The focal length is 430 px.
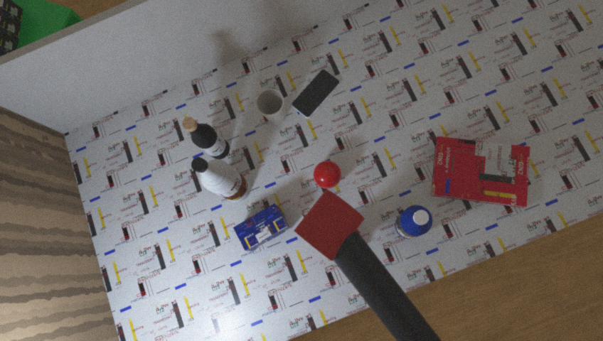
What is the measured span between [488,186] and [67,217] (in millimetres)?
1082

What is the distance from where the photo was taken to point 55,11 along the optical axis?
1359 mm

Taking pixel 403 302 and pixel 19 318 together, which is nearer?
pixel 403 302

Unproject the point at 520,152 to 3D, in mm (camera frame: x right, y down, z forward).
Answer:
(551, -46, 1071)

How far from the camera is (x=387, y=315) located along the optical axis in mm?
639

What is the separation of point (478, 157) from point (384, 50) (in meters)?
0.39

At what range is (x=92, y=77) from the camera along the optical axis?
1064 mm

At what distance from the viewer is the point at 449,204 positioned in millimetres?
1085

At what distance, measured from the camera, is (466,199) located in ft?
3.55

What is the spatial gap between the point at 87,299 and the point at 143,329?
0.17m

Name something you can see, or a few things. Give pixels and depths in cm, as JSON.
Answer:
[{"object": "box", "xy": [262, 227], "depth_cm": 105.3}, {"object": "cup", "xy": [271, 105], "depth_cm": 117.3}, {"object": "bottle", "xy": [222, 179], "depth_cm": 95.0}, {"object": "book", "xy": [481, 171], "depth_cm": 107.2}]

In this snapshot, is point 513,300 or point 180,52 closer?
point 180,52

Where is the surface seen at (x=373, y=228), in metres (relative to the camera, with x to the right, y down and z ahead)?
(0.186, 0.149, 1.095)

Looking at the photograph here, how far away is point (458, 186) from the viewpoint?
3.515 feet

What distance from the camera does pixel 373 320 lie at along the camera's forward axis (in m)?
1.89

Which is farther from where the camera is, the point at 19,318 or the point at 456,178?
the point at 456,178

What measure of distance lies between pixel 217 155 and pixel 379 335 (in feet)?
3.94

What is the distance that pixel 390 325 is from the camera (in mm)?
647
